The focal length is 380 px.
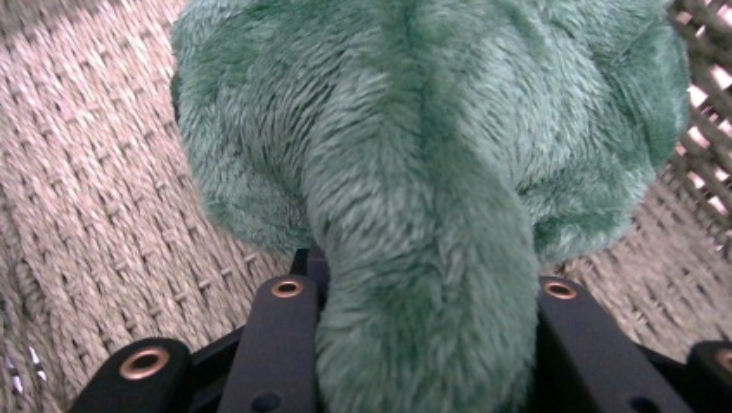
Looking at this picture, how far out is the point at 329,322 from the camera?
0.065 metres

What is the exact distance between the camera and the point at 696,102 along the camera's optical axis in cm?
13.5

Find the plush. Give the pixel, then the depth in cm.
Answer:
(424, 284), 6.1 cm

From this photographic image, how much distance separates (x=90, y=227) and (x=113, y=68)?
79mm

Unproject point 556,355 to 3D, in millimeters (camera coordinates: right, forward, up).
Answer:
(32, 63, -25)

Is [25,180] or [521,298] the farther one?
[25,180]

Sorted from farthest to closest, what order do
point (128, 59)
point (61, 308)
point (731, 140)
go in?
point (128, 59), point (61, 308), point (731, 140)

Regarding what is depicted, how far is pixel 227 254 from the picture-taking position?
15.8cm

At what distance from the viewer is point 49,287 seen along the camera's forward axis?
0.155 m

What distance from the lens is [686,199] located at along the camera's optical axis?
161mm

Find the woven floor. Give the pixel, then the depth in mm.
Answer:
(104,197), 165 mm

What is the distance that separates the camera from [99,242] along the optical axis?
0.526ft

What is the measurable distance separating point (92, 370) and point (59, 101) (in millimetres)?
125

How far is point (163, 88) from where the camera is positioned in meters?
0.177

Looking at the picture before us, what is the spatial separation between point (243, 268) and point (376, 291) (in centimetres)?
10.8

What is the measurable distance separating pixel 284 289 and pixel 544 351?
2.04 inches

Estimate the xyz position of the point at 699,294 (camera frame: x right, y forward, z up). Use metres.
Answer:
(0.137, 0.153, -0.036)

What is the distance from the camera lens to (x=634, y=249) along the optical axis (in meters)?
0.157

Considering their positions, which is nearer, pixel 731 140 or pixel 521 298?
pixel 521 298
